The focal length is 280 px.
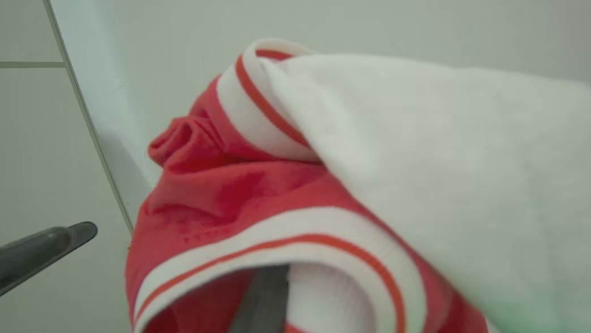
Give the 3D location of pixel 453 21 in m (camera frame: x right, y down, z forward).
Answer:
(0.262, -0.242, 0.464)

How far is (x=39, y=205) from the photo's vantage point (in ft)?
2.05

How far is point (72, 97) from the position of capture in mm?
601

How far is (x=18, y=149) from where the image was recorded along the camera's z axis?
51.9cm

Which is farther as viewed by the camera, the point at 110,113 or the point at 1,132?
the point at 110,113

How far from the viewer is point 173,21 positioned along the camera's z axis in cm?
69.0

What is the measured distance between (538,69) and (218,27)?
64.0cm

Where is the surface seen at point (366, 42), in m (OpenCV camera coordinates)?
(0.135, -0.235, 0.540)

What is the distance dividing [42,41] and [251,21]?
404 millimetres

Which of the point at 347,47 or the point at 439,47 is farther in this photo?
the point at 347,47

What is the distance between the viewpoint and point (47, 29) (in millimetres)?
551

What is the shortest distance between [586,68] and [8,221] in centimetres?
108.8

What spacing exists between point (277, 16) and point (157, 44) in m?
0.31

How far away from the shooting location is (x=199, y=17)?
687 mm

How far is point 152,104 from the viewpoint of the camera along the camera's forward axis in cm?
73.9

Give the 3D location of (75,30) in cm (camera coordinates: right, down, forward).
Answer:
(-56.8, -35.0, 74.6)

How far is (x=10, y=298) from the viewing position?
0.56 m

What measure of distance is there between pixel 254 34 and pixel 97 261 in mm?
696

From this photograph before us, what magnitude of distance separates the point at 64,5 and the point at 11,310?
2.432 feet

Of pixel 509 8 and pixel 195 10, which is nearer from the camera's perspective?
pixel 509 8

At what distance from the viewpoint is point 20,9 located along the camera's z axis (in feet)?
1.64

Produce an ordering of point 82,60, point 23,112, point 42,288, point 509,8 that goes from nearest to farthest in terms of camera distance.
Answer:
point 509,8
point 23,112
point 42,288
point 82,60

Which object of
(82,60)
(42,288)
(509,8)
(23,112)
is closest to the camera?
(509,8)
